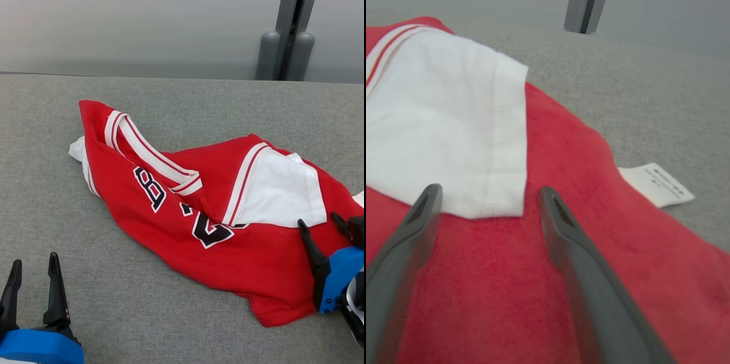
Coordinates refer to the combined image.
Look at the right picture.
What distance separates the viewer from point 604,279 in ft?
0.233

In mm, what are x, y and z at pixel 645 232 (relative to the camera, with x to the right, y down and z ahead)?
(33, 17, 93)

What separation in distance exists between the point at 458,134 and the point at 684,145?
5.04 inches

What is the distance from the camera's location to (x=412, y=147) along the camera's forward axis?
103 mm

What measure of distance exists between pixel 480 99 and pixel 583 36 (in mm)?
186

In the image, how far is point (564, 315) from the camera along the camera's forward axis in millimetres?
85

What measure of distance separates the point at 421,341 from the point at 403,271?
2.9 cm

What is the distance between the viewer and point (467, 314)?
81mm

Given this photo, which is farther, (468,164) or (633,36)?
(633,36)

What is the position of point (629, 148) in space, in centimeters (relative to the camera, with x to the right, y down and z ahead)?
(4.4, -1.9, 15.0)

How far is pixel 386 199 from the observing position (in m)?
0.090

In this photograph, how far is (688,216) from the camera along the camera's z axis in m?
0.129

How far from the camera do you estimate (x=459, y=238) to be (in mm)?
95

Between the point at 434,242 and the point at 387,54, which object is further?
the point at 387,54

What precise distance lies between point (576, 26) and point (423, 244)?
539 mm

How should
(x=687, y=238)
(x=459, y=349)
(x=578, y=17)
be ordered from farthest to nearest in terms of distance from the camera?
(x=578, y=17) > (x=687, y=238) > (x=459, y=349)

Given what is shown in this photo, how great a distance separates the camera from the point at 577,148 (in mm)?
117
